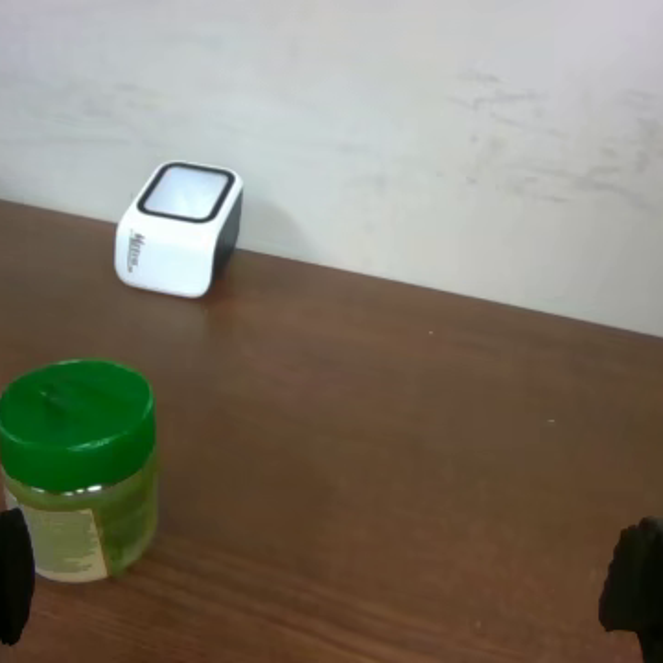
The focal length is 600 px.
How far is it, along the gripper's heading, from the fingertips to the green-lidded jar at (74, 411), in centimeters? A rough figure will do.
14
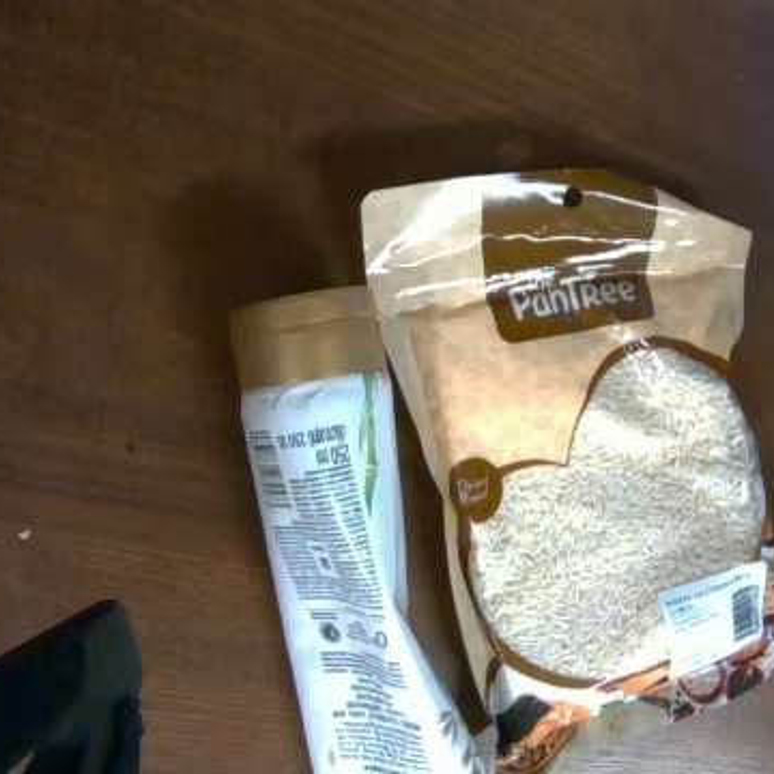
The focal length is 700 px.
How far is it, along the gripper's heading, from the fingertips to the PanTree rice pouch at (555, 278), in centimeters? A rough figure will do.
19
